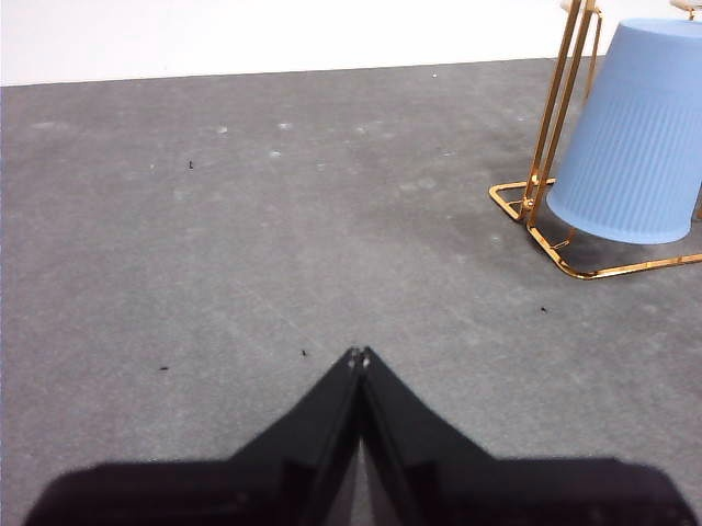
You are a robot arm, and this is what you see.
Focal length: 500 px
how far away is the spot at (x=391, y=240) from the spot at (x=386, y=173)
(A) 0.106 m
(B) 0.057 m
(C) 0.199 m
A
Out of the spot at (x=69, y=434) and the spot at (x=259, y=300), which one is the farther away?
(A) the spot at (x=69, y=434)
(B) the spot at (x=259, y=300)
B
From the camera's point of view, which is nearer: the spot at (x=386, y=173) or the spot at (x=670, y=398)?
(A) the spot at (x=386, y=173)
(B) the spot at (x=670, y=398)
B
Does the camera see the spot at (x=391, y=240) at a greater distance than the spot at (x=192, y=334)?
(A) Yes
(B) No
A
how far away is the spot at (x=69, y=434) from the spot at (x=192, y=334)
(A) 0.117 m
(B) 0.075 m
B
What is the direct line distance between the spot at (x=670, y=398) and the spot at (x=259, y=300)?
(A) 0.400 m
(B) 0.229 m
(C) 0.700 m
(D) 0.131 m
B
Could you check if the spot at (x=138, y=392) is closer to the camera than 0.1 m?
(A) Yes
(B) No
B
